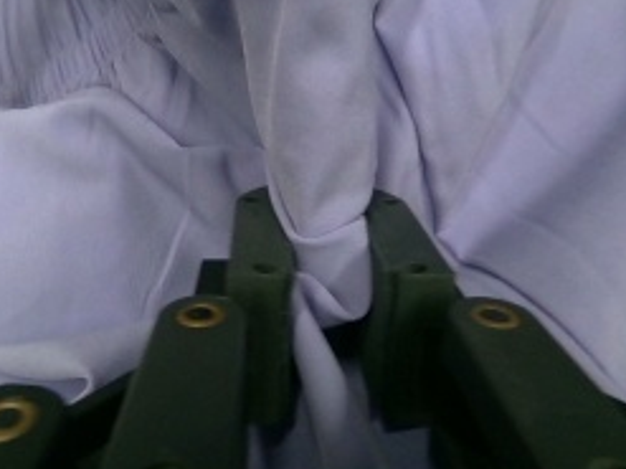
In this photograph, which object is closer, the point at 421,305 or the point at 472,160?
the point at 421,305

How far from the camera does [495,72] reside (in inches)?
4.07

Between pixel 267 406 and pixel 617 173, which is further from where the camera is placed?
pixel 617 173

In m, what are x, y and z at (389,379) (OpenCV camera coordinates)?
(0.010, 0.019, 0.072)

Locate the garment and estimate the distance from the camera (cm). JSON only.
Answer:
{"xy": [318, 201], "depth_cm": 7.8}

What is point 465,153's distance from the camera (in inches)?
4.07

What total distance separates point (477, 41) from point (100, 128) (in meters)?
0.072

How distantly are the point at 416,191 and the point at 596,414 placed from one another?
0.176 ft

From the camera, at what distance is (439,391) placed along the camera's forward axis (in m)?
0.072

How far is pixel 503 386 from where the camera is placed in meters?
0.054

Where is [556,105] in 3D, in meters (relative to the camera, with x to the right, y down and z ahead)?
(0.048, -0.026, 0.112)

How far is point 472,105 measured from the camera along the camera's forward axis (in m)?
0.102

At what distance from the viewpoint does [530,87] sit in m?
0.111

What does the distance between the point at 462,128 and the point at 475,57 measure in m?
0.013

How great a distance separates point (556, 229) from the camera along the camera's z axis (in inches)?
4.17

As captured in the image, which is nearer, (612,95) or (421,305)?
(421,305)

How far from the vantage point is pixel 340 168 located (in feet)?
0.255

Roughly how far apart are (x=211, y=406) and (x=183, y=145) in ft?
0.223
